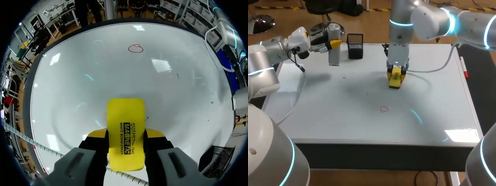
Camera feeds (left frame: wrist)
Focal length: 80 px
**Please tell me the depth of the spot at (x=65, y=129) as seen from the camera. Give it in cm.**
11.7 cm

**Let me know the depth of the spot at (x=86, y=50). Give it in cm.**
16.8 cm

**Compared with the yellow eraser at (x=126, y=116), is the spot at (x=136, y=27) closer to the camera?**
no

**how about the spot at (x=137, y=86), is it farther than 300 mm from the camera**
no

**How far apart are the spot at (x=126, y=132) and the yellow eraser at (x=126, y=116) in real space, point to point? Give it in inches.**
0.8 in

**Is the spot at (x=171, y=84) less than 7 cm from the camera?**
no

